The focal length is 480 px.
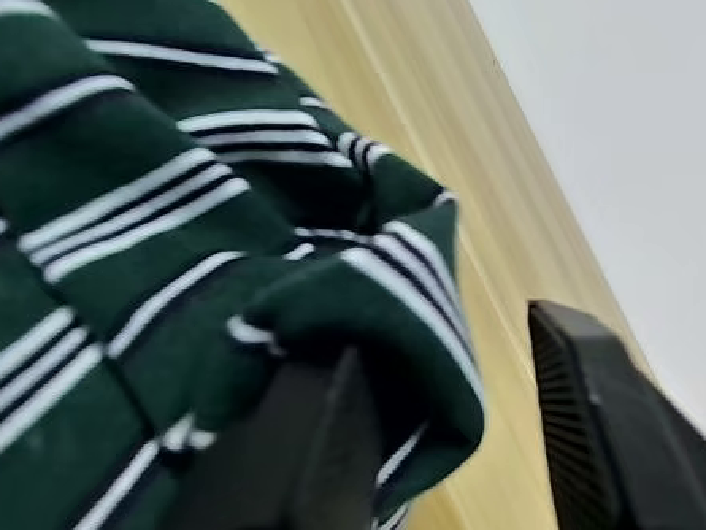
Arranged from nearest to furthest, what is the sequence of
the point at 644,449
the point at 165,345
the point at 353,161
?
the point at 644,449 → the point at 165,345 → the point at 353,161

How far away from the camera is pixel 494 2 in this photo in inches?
20.50

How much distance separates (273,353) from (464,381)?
0.033 meters

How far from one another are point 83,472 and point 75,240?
41mm

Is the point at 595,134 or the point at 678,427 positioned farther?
the point at 595,134

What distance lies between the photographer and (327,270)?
2.93 inches

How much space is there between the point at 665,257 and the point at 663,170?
0.309 ft

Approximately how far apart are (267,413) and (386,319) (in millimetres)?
22

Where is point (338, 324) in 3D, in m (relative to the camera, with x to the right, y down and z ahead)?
(-0.002, 0.009, 0.074)

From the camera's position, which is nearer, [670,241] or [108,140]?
[108,140]

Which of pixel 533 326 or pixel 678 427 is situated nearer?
pixel 678 427

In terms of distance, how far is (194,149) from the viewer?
0.337 ft

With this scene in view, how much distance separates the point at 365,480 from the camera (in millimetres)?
80

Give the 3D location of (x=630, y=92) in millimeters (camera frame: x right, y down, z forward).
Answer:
(291, -182, 478)

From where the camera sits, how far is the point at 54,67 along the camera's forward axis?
0.097 metres

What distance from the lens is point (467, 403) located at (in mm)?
85

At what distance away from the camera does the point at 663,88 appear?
0.463 m

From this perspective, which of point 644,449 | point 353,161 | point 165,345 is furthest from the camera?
point 353,161

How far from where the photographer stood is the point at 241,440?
0.063 metres

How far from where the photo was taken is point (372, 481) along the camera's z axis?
8.4 centimetres

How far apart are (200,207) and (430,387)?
58 mm

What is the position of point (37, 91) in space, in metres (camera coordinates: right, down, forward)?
(-0.056, -0.031, 0.095)

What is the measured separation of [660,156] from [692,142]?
0.103 feet
